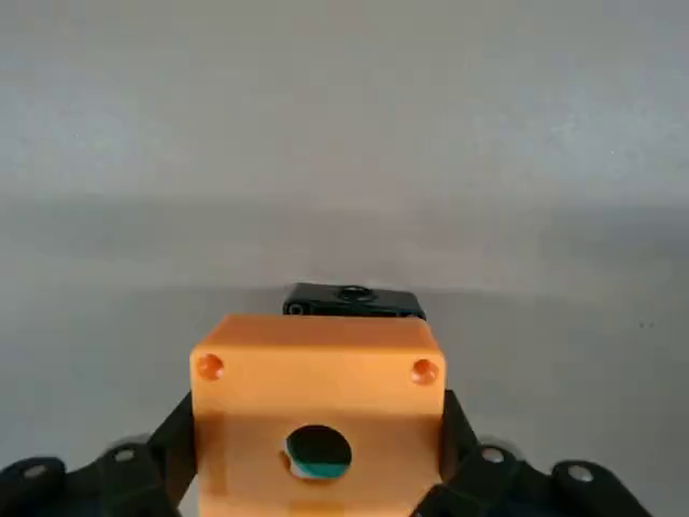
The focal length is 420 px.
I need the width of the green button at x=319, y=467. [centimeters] 2.0 centimeters
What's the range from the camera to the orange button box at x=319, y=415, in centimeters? 12.5 centimeters
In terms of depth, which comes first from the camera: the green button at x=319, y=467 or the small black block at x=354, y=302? the green button
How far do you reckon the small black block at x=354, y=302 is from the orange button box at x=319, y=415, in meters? 0.089 meters
